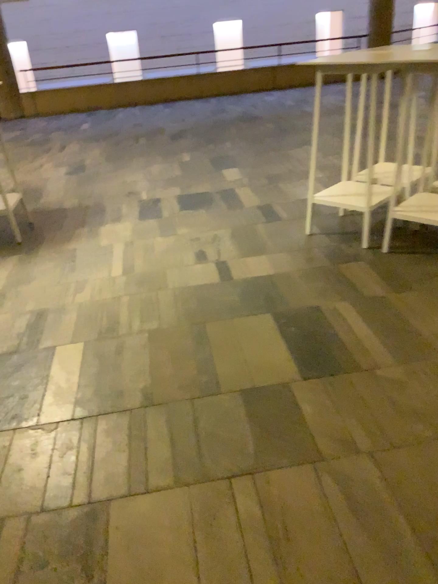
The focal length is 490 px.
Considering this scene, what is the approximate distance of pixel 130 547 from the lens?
1.55 meters

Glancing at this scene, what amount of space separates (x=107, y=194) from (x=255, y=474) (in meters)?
3.72

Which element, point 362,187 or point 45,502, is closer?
point 45,502

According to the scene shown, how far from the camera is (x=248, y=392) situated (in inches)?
84.6

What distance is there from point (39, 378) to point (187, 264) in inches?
52.3

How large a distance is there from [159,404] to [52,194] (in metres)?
3.50

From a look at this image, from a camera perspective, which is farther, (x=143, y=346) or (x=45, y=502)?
(x=143, y=346)

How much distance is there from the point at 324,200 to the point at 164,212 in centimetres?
150

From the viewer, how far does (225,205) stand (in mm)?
4336

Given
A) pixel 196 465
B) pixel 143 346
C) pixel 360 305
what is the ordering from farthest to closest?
pixel 360 305 > pixel 143 346 > pixel 196 465

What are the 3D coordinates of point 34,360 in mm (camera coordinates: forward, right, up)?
(2502, -947, -385)

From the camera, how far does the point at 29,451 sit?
6.39 feet

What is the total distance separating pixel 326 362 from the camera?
2285 millimetres

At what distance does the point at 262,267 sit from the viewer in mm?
3225

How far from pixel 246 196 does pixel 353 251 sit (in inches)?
58.0

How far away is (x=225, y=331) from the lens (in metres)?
2.58

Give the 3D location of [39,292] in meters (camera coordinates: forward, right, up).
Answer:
(3.17, -1.17, -0.04)

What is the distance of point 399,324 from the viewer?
2.50 meters

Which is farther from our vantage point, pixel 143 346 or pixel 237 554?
pixel 143 346

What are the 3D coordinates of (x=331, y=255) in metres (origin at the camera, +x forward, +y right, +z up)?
(3.29, 0.76, 0.20)

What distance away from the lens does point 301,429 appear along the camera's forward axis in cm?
193

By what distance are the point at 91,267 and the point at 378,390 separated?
218 centimetres

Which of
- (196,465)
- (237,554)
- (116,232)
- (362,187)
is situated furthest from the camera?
(116,232)
